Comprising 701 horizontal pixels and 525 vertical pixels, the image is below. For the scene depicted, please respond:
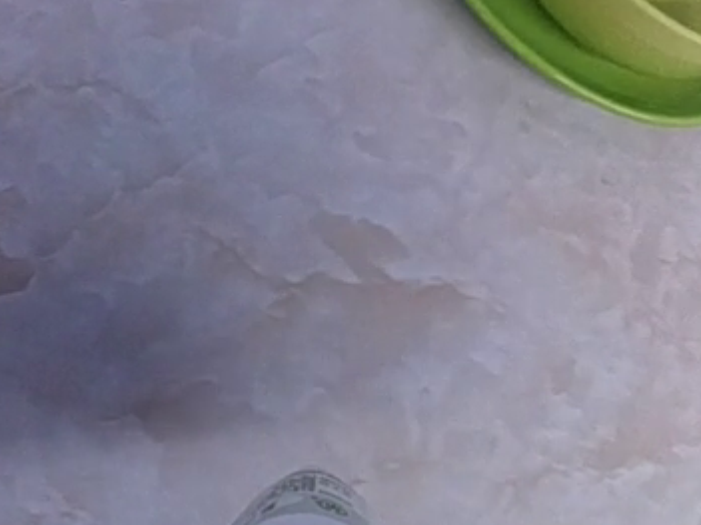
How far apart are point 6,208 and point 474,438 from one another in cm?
14.5

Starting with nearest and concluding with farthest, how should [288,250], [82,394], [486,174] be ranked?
[82,394], [288,250], [486,174]

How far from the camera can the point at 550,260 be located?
211 millimetres

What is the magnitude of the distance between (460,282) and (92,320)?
0.103 metres

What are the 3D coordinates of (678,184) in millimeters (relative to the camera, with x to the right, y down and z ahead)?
(116, -27, 232)

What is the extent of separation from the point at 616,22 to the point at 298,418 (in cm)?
14.5

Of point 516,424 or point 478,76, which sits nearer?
point 516,424

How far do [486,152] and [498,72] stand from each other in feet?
0.101

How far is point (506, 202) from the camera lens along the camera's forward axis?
213 mm

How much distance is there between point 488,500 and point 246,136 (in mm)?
124

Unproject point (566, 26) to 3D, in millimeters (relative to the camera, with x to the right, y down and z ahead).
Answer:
(72, -77, 216)

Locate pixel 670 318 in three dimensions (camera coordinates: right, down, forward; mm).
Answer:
(106, 18, 217)

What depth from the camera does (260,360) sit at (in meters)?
0.184

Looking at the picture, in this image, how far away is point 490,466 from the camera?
7.51 inches

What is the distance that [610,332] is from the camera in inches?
8.28

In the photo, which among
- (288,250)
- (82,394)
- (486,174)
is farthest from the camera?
(486,174)

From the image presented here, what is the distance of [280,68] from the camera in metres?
0.208

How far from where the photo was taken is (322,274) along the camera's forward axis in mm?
194

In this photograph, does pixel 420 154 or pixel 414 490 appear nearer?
pixel 414 490

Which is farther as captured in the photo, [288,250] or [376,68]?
[376,68]

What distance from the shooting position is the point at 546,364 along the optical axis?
0.664ft

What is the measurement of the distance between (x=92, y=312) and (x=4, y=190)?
0.044 metres

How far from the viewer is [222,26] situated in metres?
0.207
